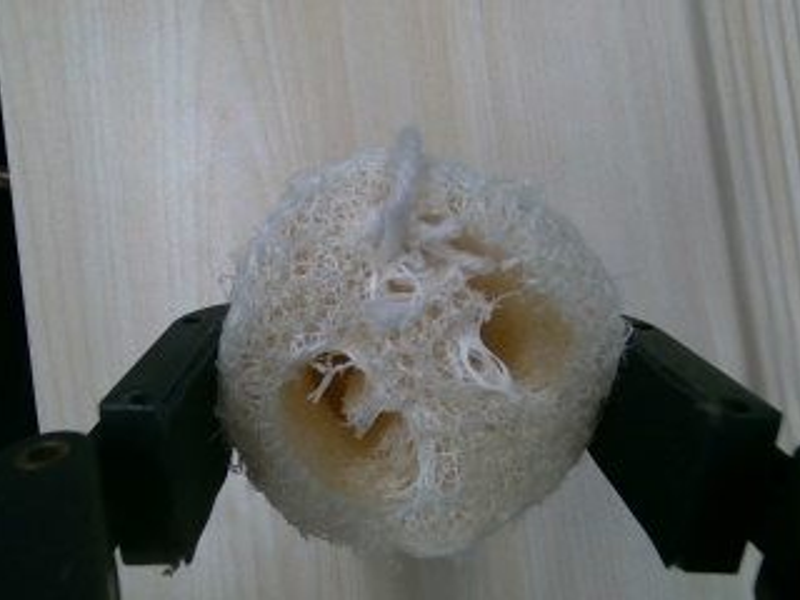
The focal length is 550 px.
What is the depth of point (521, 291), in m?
0.065
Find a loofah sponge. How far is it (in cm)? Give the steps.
Position in the image: (423, 343)
Endpoints: (323, 536), (495, 183)
Size in pixels = √((495 − 323)² + (536 − 183)²) = 393 px
Actual size ≈ 4.9 cm
Depth = focal length × actual size ÷ size in pixels = 550 × 4.9 ÷ 393 = 6.9 cm
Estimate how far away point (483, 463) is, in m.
0.068
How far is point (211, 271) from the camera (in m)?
0.162
